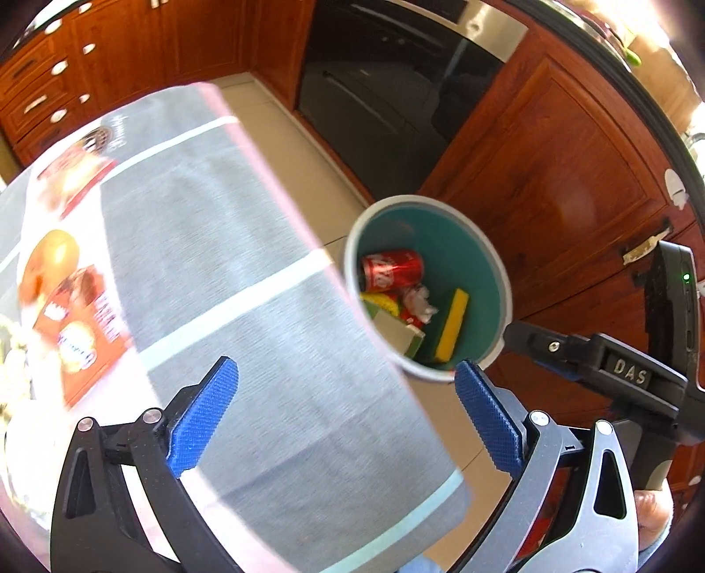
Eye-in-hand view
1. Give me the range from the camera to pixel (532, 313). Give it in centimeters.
~46 centimeters
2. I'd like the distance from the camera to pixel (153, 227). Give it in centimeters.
~18 centimeters
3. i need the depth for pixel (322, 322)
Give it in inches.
~7 inches
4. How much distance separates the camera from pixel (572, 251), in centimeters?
~33 centimeters
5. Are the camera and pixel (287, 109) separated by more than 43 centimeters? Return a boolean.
True
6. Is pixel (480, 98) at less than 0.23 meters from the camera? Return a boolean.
False
